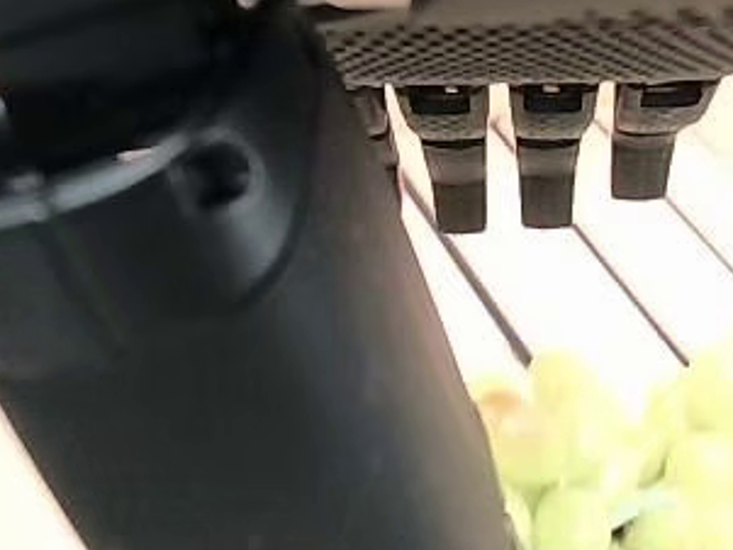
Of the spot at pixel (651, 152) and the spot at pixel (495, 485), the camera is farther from the spot at pixel (651, 152).
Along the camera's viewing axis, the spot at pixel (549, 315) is 12.0 in out.
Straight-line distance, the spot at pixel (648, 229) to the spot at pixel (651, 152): 8.7 in.
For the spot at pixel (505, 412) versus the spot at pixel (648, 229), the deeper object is the spot at pixel (648, 229).
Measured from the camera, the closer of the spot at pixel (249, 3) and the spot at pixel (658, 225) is the spot at pixel (249, 3).
